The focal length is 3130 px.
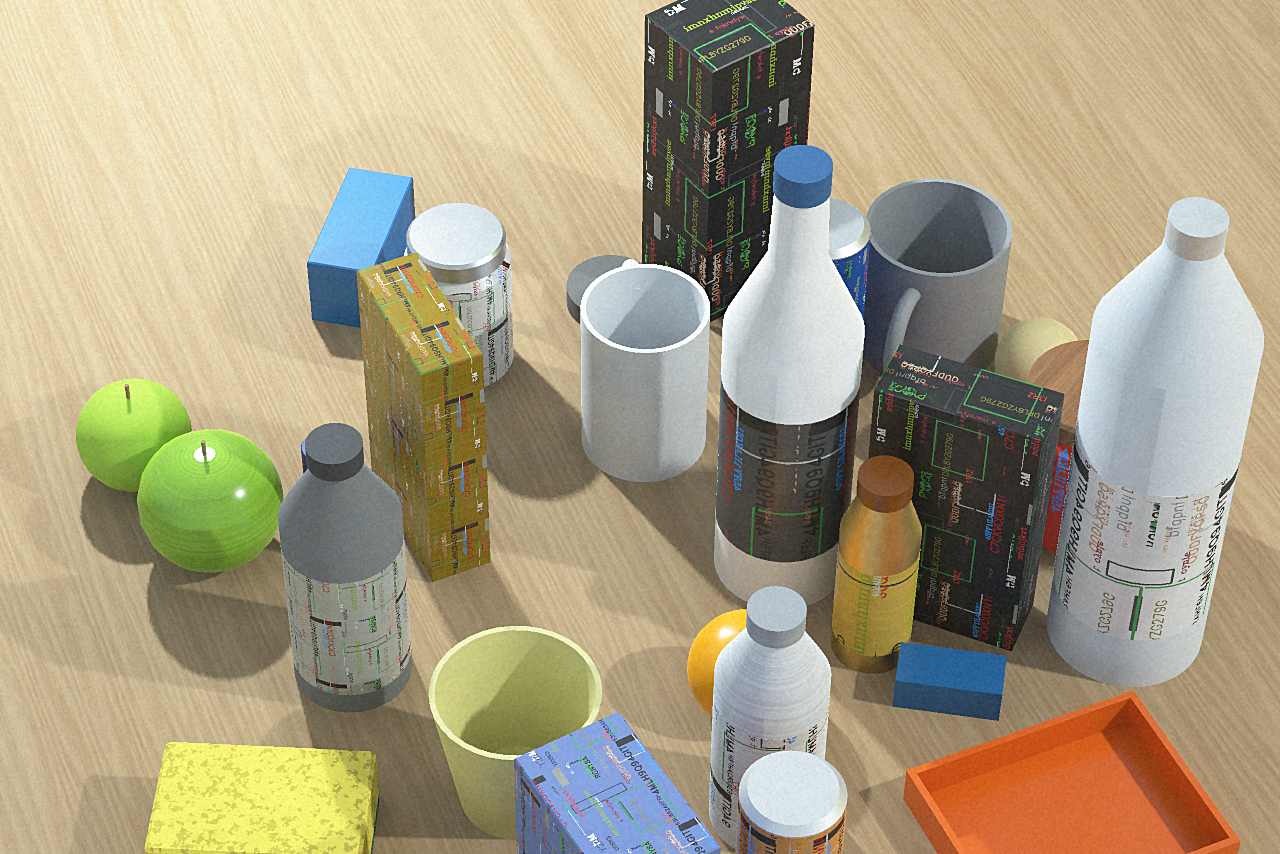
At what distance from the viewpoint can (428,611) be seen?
5.841ft

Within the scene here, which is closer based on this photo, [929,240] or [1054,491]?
[1054,491]

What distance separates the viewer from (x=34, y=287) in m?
1.966

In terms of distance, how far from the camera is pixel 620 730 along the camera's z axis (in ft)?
4.990

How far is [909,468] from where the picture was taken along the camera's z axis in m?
1.672

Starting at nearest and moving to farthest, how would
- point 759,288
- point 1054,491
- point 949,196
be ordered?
point 759,288, point 1054,491, point 949,196

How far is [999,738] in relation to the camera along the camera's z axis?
168.8 cm

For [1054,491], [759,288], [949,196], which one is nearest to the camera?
[759,288]

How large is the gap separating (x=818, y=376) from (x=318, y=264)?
39.5 centimetres

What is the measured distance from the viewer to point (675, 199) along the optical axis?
1.906m

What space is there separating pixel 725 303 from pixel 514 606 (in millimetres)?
271

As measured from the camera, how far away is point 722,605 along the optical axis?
1.785 meters

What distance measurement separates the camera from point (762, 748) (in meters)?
1.597

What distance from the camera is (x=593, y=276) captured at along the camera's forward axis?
1955 mm

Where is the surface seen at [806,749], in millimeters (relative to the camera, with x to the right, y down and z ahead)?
(85, 165, 1607)

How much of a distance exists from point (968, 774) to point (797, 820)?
0.207 meters

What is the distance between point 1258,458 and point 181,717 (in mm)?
654

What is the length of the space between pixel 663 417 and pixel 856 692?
0.659ft

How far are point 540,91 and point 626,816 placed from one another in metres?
0.746

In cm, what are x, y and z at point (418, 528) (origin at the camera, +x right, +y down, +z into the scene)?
(-12.6, 5.8, 178.6)

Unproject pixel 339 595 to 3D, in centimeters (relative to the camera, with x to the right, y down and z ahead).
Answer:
(-15.9, 8.9, 165.8)

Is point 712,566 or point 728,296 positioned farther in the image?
point 728,296
